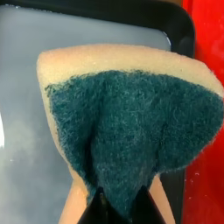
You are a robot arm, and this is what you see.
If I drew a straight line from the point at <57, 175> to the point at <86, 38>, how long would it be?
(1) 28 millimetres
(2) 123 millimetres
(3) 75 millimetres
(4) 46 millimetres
(2)
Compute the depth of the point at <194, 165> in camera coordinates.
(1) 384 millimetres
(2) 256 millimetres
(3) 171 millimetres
(2)
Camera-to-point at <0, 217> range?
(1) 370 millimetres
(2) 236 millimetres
(2)
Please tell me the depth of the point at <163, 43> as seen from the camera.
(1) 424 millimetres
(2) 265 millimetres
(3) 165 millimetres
(2)
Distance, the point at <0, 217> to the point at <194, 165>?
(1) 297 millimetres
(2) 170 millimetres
(2)
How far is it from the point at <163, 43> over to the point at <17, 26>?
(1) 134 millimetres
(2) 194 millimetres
(1)
